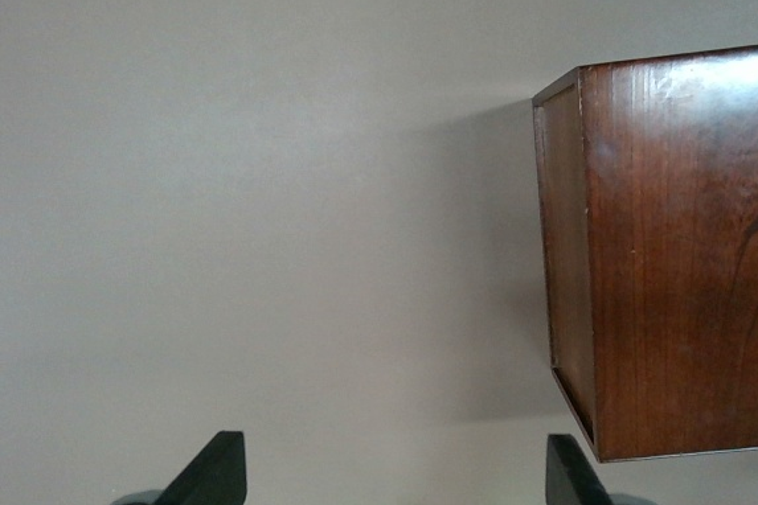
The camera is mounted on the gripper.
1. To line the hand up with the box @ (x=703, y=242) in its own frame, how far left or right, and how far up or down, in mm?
237 millimetres to the right / 60 millimetres up
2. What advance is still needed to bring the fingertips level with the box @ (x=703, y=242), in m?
around 0.262 metres
